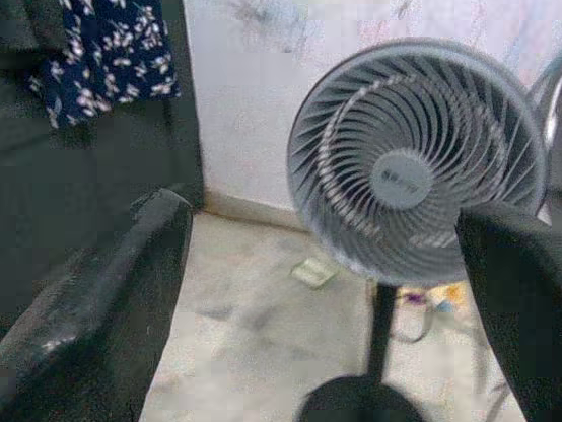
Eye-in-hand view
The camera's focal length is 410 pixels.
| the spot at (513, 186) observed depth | 0.393 metres |
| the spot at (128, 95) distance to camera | 1.051 metres |
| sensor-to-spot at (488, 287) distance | 0.088 metres |
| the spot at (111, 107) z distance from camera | 1.004 metres |
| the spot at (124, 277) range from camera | 0.065 metres |
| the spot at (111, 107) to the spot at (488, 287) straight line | 1.057 metres |
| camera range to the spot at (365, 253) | 0.473 metres |
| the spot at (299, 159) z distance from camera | 0.461 metres |
